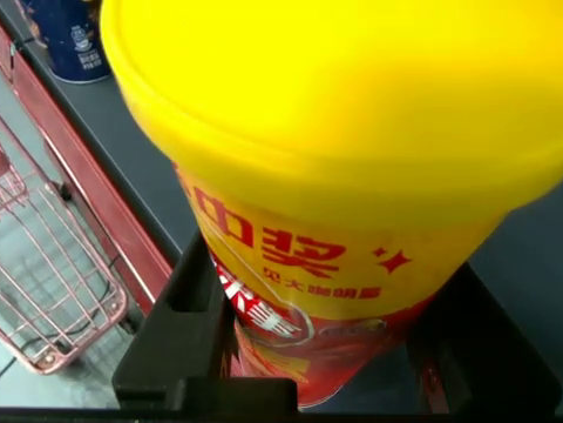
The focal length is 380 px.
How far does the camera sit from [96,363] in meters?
1.040

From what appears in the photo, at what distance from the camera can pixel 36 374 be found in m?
1.027

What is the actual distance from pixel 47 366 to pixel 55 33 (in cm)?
97.2

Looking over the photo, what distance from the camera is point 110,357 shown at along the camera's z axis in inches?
41.31

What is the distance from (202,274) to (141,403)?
0.031 m

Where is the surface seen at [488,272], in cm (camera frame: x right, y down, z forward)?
(14.2, 4.2, 26.4)

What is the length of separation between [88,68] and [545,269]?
0.393 m

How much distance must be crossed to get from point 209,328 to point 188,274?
1.7 centimetres

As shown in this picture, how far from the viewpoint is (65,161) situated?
0.342 m

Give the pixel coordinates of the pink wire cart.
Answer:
[2, 235]

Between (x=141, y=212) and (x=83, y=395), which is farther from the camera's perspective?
(x=83, y=395)

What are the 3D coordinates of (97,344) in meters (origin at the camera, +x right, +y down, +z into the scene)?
(-0.504, 0.367, 1.060)

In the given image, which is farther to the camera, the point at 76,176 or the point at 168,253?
the point at 76,176

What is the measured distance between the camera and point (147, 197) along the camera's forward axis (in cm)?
27.9

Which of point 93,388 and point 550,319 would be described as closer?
point 550,319

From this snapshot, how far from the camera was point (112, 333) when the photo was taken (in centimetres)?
107.9

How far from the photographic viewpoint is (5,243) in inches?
47.43

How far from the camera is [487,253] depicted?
0.894 feet
